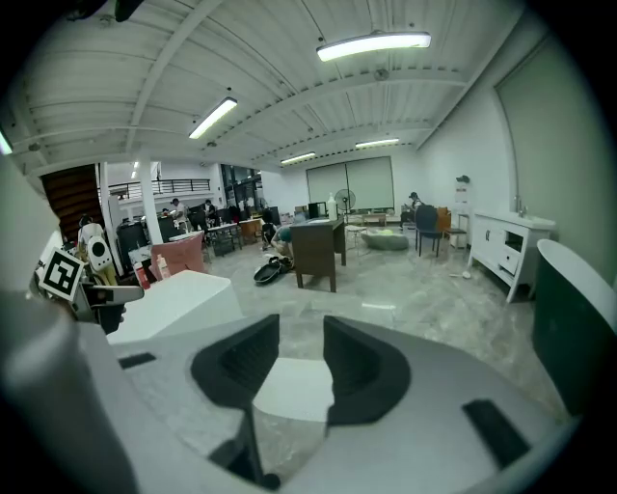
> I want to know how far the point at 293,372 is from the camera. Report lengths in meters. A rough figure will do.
0.7 meters.
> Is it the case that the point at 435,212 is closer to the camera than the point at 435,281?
Nope.
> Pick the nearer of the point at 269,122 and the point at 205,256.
The point at 269,122.
